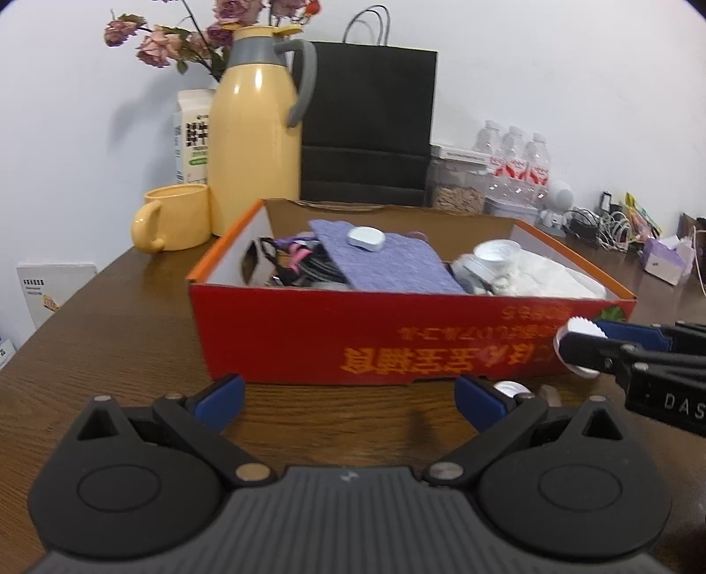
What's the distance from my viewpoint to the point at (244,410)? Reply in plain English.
The point at (244,410) has a depth from the camera of 181 millimetres.
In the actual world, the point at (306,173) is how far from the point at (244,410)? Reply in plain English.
The point at (306,173) and the point at (244,410) are 464 millimetres apart.
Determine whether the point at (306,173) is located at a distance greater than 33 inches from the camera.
no
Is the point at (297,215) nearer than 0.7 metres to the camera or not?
yes
